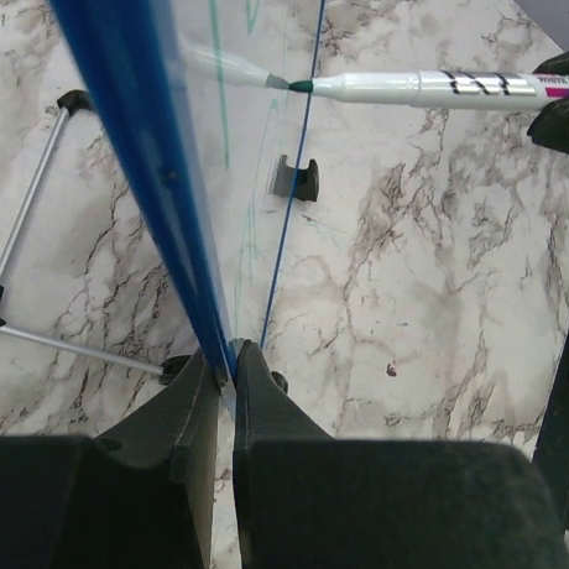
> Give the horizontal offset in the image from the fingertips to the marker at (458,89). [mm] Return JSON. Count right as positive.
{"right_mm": 64}
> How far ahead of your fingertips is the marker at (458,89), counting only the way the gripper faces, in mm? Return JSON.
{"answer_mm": 47}
